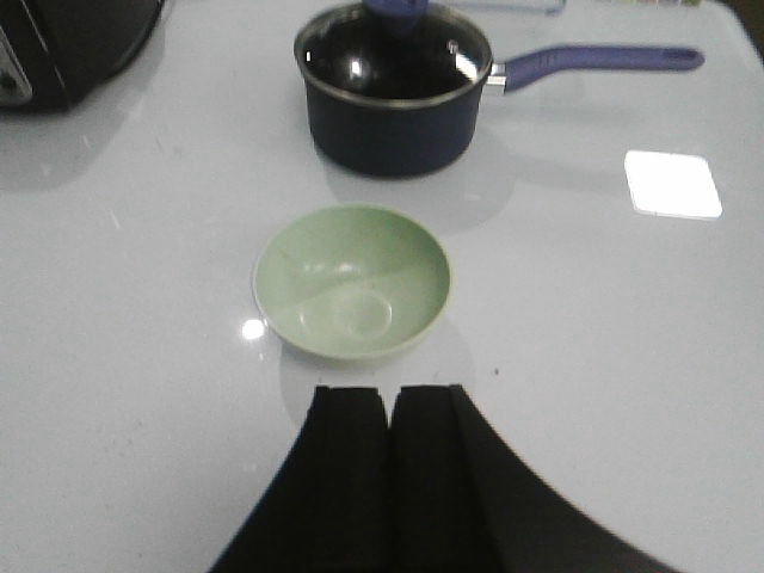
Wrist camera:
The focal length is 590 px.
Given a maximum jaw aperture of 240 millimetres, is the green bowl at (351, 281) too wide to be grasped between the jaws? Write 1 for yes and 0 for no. 0
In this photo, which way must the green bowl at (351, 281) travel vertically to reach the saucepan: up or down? up
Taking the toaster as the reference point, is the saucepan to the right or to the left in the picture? right
